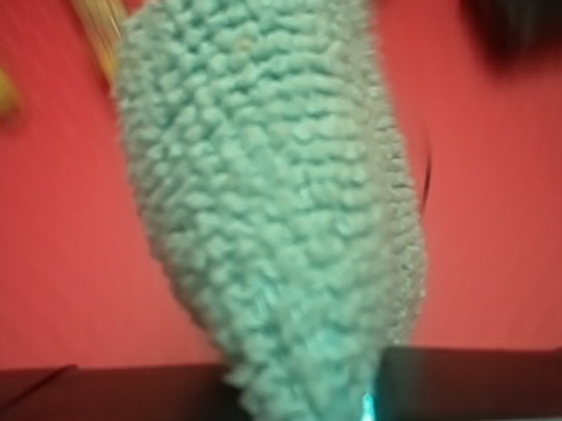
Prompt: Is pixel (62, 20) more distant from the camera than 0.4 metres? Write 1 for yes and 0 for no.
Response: 0

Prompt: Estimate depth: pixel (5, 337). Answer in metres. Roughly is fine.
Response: 0.17 metres or so.

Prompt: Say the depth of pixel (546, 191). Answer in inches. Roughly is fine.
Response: I'd estimate 8 inches.

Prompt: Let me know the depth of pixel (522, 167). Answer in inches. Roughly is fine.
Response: Estimated at 8 inches.

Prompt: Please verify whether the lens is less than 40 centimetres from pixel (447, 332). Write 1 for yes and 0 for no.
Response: 1

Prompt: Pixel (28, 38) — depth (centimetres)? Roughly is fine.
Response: About 20 centimetres from the camera.

